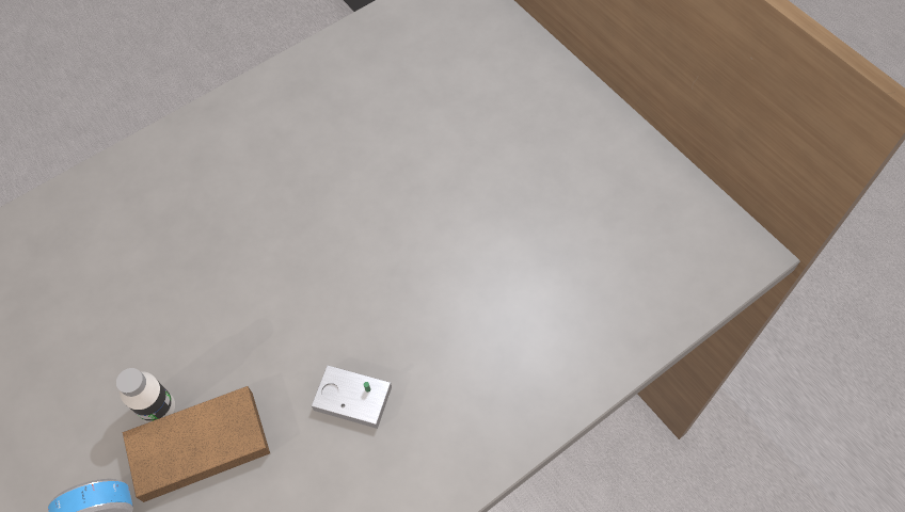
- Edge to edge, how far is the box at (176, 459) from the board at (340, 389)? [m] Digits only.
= 0.064
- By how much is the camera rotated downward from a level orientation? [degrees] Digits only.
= 61
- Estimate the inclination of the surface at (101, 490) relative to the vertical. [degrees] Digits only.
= 52
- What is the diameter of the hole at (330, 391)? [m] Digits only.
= 0.021
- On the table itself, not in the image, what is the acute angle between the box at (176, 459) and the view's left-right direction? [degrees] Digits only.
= 22
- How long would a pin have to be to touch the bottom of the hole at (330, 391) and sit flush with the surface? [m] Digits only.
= 0.004
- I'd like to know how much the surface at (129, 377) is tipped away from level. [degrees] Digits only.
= 0
